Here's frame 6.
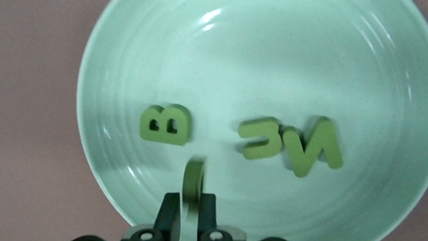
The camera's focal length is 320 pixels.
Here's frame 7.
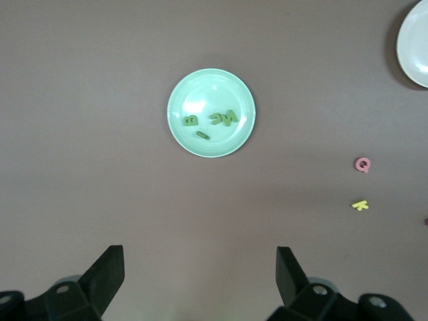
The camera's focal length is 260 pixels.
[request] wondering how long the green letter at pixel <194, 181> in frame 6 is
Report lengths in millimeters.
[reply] 26
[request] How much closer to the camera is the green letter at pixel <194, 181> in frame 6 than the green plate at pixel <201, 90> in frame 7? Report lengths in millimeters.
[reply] 450
